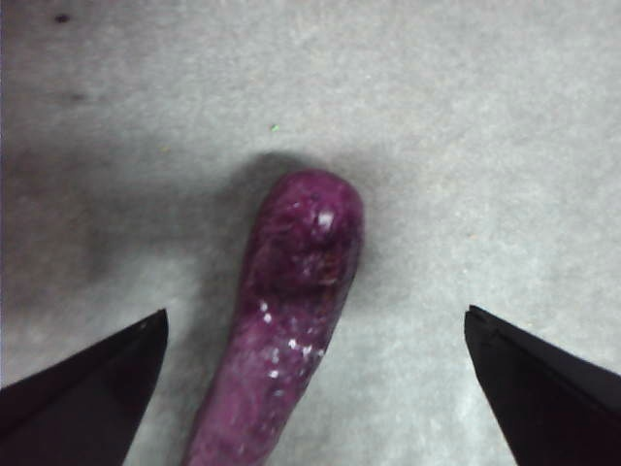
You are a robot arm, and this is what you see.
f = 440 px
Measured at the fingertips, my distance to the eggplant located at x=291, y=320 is 1.6 cm.
